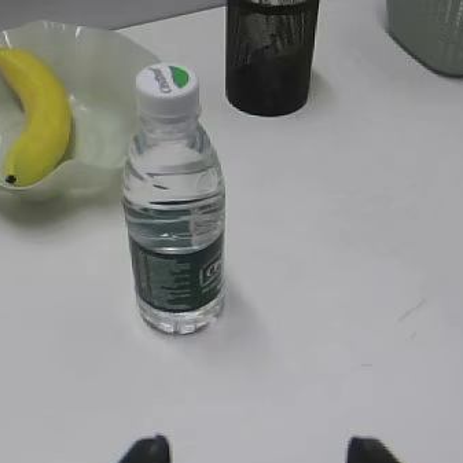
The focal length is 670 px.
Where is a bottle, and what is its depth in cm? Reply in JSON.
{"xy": [175, 188], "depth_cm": 35.7}
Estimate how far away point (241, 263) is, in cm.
48.8
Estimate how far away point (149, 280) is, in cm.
40.5
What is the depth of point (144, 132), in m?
0.34
